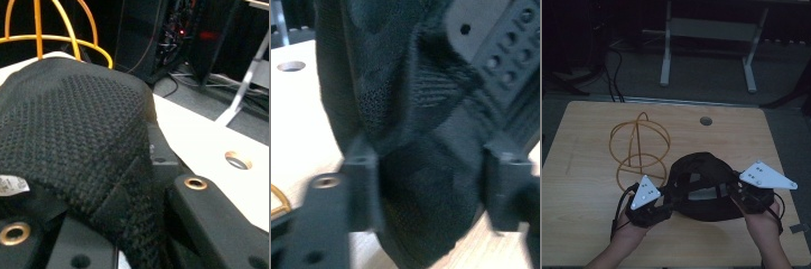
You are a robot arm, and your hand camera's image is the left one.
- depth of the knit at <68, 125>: 7 cm.
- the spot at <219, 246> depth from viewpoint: 5 cm.
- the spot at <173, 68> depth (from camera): 219 cm.
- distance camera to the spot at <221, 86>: 211 cm.
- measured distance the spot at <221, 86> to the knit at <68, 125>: 219 cm.
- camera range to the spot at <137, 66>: 176 cm.
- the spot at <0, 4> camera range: 115 cm.
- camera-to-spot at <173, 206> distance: 8 cm.
